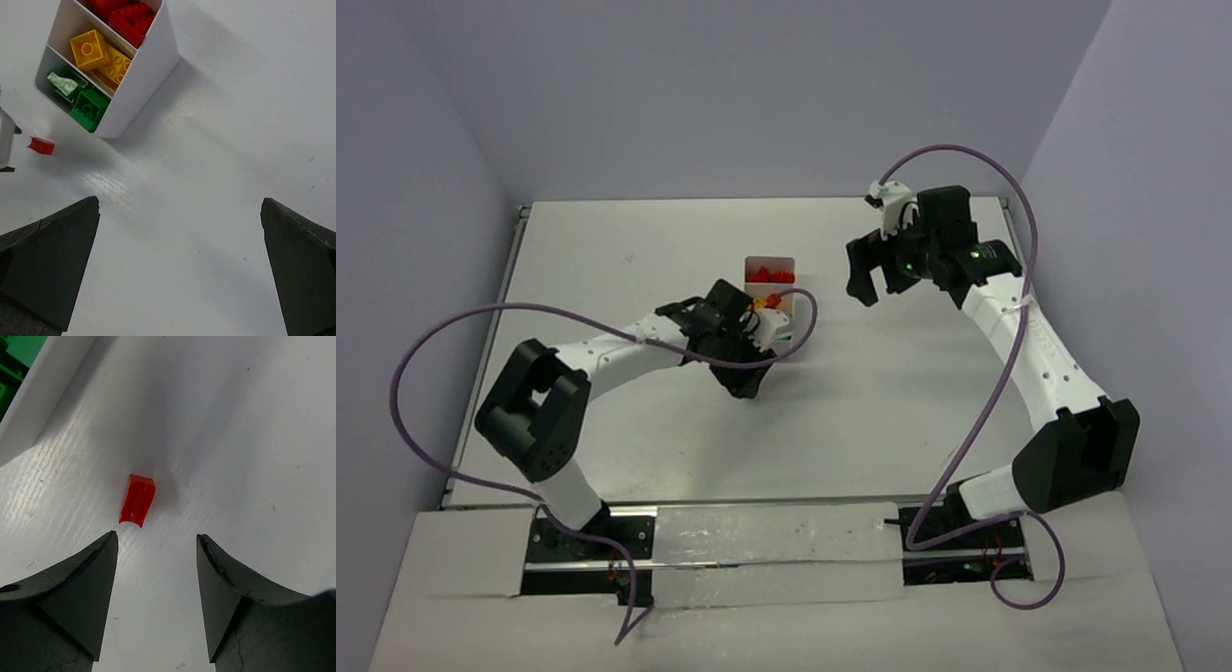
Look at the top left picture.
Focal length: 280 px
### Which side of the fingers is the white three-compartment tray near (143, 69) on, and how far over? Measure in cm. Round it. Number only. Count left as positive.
4

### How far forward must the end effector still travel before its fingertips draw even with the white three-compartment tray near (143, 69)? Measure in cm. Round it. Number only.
18

